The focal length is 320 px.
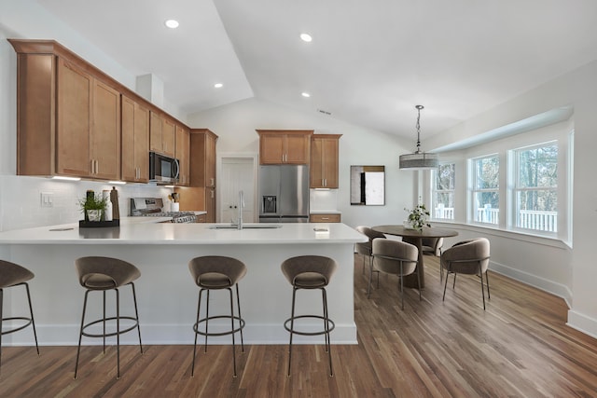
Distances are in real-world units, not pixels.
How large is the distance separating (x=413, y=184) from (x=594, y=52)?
170 inches

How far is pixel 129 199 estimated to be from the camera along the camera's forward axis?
15.2 feet

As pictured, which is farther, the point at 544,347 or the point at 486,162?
the point at 486,162

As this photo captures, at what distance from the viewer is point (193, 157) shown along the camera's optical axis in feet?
19.6

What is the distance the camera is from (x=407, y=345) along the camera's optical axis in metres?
2.68

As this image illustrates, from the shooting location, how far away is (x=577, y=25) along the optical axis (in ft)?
8.16

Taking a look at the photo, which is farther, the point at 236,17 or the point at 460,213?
the point at 460,213

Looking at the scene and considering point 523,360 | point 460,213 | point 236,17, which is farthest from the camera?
point 460,213

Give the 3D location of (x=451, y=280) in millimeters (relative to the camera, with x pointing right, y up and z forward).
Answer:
(2198, -1162, 4645)

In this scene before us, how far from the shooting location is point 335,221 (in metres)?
6.19

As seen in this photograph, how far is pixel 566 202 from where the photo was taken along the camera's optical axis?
154 inches

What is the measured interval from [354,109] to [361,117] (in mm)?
443

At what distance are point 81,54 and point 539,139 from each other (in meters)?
5.67

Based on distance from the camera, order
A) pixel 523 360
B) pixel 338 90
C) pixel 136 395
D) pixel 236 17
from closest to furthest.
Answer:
pixel 136 395
pixel 523 360
pixel 236 17
pixel 338 90

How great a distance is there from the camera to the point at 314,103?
6.09m

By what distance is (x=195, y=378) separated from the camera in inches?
86.5

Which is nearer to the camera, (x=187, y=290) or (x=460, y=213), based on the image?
(x=187, y=290)

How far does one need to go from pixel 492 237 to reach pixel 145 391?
17.2ft

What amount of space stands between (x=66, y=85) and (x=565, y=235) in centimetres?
562

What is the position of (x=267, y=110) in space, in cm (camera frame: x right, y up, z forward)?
(-65, 184, 673)

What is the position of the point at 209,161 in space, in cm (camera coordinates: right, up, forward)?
(-170, 71, 619)

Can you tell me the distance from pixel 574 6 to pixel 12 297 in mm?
4844

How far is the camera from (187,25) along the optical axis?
3.77m
